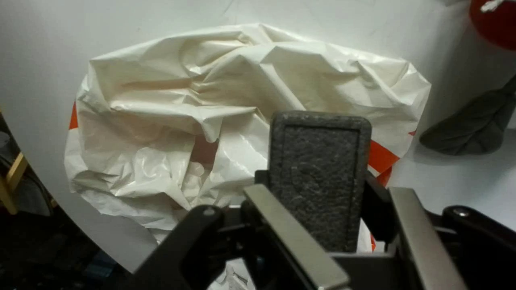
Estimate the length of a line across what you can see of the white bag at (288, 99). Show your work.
Physical size ≈ 32.3 cm
Endpoints: (65, 166), (411, 64)
Size in pixels = √((411 − 65)² + (166 − 64)²) = 361 px
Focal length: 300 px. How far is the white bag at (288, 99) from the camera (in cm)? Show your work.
Distance from the camera = focal length × physical size / size in pixels = 300 × 32.3 / 361 = 26.8 cm
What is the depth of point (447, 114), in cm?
27.5
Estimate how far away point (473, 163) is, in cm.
29.6
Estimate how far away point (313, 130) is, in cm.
14.7
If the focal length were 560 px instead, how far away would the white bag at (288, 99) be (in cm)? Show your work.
Distance from the camera = focal length × physical size / size in pixels = 560 × 32.3 / 361 = 50.1 cm
